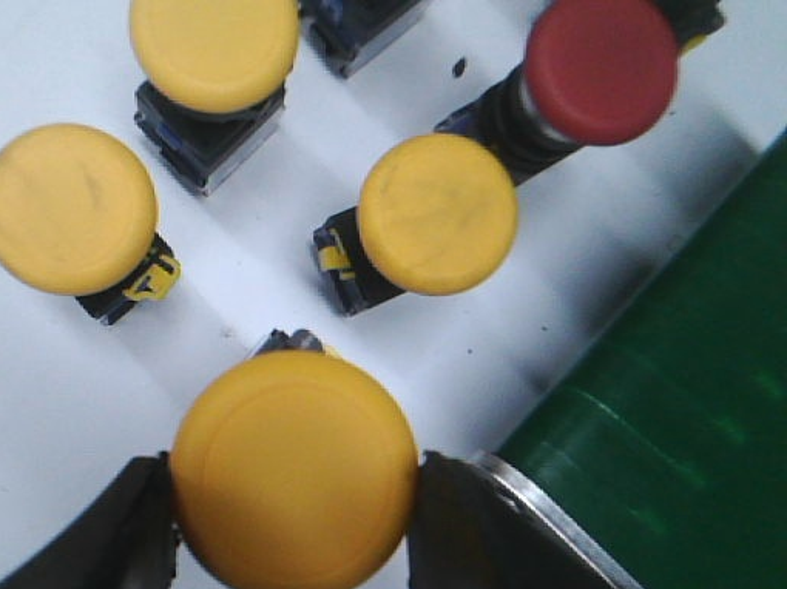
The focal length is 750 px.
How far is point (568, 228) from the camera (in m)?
0.260
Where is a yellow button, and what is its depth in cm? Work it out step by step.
Pixel: (295, 454)
Edge pixels: (173, 476), (415, 476)
Apparent size = 415 - 173 = 242 px
Actual size ~ 3.9 cm
Distance = focal length * actual size / apparent size = 750 * 3.9 / 242 = 12.1 cm
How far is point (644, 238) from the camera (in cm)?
26.4
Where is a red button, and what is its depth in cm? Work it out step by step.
Pixel: (599, 65)
Edge pixels: (525, 72), (676, 72)
Apparent size = 676 - 525 = 151 px
Actual size ~ 3.7 cm
Distance = focal length * actual size / apparent size = 750 * 3.7 / 151 = 18.4 cm
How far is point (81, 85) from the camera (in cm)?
24.3
